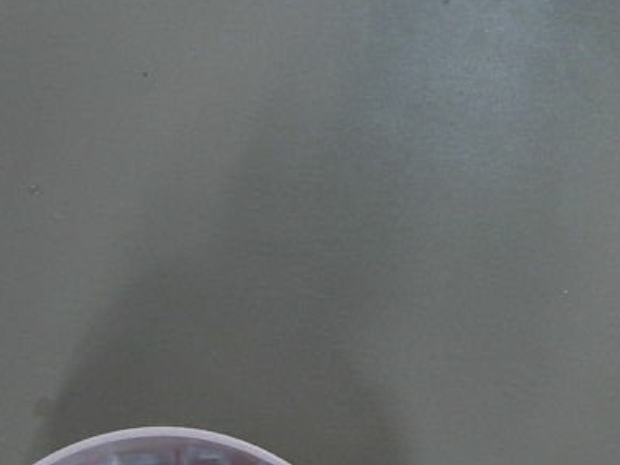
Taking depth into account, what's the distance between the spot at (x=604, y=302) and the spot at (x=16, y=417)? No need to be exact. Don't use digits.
thirty-two centimetres
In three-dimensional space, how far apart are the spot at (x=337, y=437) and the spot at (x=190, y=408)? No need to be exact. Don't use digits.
eight centimetres
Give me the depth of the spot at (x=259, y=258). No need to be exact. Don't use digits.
forty centimetres
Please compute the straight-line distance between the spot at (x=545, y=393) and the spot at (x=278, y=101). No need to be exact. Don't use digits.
twenty-two centimetres
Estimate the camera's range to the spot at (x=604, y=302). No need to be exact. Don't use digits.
forty centimetres
